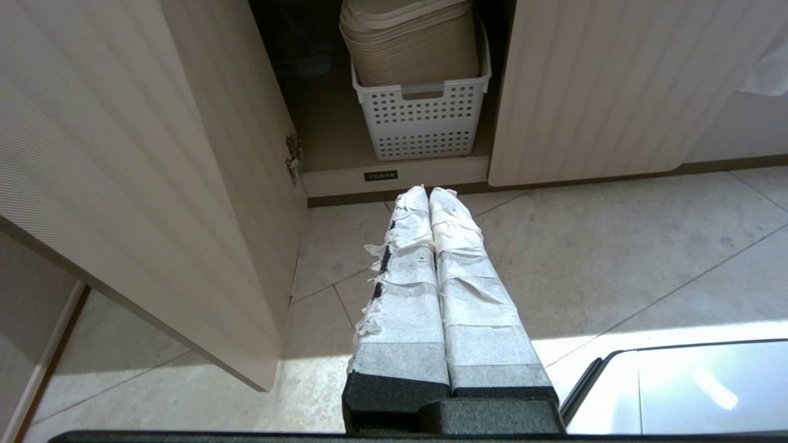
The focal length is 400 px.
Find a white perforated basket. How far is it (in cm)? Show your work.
Location: (422, 128)
Endpoints: (366, 122), (487, 82)
Apparent span = √((487 - 366)² + (122 - 82)²) = 127 px
Actual span ≈ 24.9 cm
Distance = focal length × actual span / apparent span = 400 × 24.9 / 127 = 78.4 cm
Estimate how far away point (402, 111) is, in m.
0.794
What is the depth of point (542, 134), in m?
0.766
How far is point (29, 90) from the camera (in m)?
0.300
